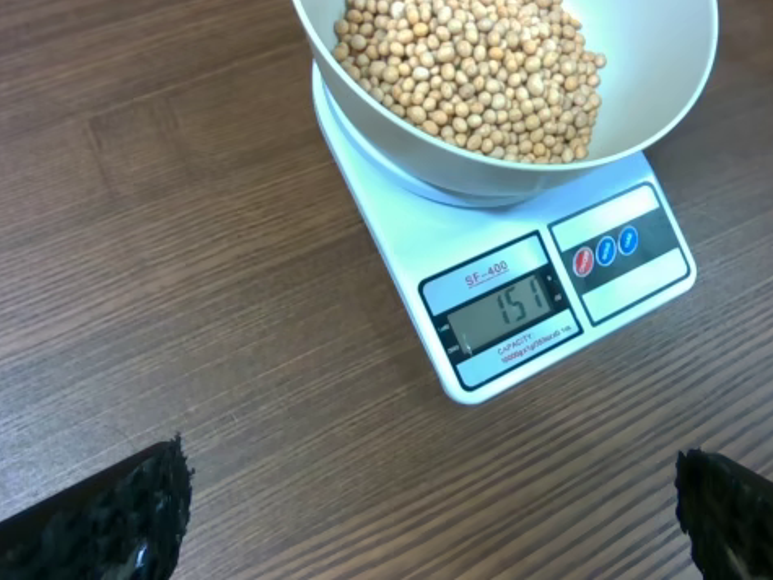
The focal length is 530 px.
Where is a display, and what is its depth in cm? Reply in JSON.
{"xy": [513, 305], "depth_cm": 25.2}
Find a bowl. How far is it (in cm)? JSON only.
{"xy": [650, 28], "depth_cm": 23.6}
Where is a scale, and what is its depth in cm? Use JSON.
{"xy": [528, 276], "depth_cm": 25.5}
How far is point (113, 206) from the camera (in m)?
0.24
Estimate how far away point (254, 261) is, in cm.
25.0
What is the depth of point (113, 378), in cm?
22.6
